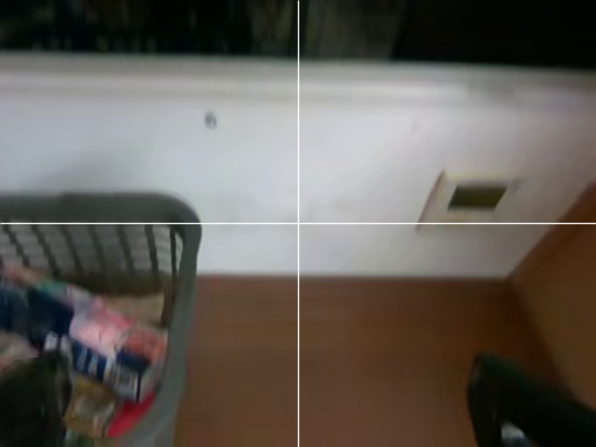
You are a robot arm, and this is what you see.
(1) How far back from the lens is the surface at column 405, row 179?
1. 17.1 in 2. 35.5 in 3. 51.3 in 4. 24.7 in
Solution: 4.
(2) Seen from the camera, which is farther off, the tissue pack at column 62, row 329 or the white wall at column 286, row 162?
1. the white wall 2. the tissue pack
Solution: 1.
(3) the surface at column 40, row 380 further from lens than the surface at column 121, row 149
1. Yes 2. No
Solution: 2.
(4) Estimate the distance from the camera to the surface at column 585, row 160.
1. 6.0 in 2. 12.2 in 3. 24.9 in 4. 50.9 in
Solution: 3.
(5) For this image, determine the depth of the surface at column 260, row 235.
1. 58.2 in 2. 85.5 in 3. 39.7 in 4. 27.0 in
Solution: 4.
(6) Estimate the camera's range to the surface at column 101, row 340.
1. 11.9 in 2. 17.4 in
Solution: 2.
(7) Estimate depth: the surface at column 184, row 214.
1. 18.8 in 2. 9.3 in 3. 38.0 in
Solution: 1.
